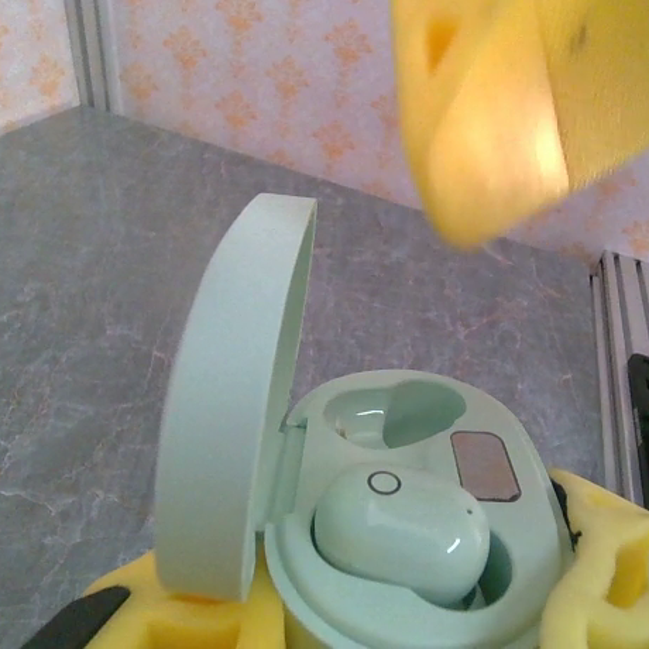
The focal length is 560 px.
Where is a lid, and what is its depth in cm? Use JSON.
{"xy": [233, 370], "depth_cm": 5.6}
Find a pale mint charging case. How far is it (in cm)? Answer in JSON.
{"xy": [246, 466], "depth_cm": 5.4}
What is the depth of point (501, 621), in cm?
5.9
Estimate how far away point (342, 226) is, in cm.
63.7
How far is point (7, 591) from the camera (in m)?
0.288
